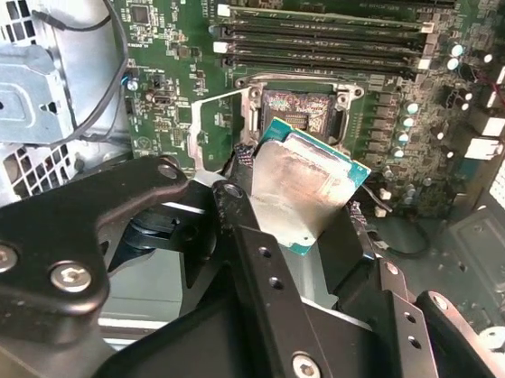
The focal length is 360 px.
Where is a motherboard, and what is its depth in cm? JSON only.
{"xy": [376, 78], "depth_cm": 28.1}
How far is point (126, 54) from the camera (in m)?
0.262
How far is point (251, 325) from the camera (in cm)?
7.0
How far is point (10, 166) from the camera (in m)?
0.255
